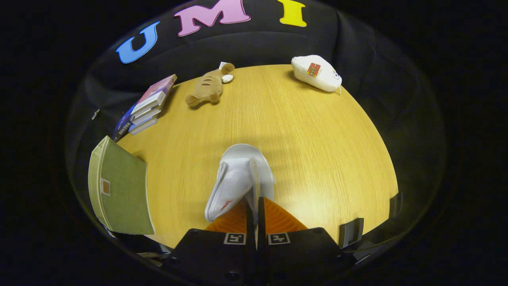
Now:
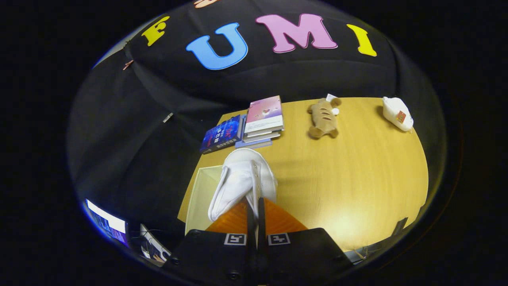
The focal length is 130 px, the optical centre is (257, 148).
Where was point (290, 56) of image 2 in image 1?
[196, 36]
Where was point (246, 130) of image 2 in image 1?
[132, 111]
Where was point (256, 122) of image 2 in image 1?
[142, 102]
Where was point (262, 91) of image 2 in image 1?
[166, 73]
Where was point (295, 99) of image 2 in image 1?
[198, 76]
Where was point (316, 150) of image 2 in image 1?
[189, 122]
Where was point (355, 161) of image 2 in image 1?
[234, 128]
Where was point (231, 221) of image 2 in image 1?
on the gripper
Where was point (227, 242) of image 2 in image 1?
on the gripper
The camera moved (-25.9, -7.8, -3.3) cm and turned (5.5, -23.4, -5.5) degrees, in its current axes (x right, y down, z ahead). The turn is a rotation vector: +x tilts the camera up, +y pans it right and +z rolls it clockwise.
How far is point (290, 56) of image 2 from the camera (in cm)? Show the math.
In image 1: (196, 36)
Lens distortion: too large to triangulate
Depth by eye ~ 47.7 cm
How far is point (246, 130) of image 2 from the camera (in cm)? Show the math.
In image 1: (132, 111)
Lens distortion: too large to triangulate
Depth by eye ~ 52.5 cm
